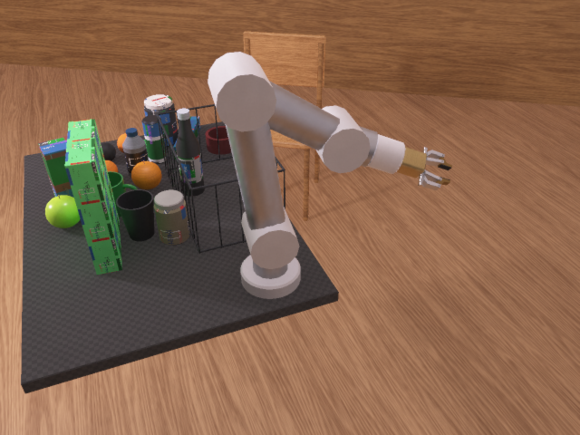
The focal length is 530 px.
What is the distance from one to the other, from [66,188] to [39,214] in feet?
0.33

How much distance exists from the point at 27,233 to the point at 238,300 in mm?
574

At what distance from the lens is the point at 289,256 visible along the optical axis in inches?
41.08

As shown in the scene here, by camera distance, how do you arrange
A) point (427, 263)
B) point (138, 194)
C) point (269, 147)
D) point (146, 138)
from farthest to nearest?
point (427, 263) > point (146, 138) > point (138, 194) > point (269, 147)

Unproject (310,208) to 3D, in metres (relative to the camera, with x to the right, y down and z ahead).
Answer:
(0.112, -0.047, 2.888)

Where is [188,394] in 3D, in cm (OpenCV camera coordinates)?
(-37.5, 65.2, 193.7)

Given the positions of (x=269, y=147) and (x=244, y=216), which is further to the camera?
(x=244, y=216)

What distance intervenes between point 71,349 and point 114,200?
42.1cm

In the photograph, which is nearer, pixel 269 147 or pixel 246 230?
pixel 269 147

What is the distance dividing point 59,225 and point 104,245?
0.21 metres

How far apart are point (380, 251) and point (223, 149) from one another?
1264 millimetres

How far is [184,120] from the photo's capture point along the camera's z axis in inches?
50.66

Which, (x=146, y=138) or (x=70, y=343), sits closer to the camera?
(x=70, y=343)

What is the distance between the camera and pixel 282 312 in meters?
1.08

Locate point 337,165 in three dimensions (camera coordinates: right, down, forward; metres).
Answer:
(0.093, -0.102, 1.027)

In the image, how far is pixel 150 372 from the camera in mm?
2015

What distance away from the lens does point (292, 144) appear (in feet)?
8.32

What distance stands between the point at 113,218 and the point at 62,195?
0.646 feet

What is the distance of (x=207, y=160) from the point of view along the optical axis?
153.7 cm

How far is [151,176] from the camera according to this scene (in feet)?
4.54

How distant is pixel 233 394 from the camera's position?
76.24 inches

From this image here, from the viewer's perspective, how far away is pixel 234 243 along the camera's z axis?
48.45 inches

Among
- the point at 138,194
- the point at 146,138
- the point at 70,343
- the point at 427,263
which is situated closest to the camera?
the point at 70,343
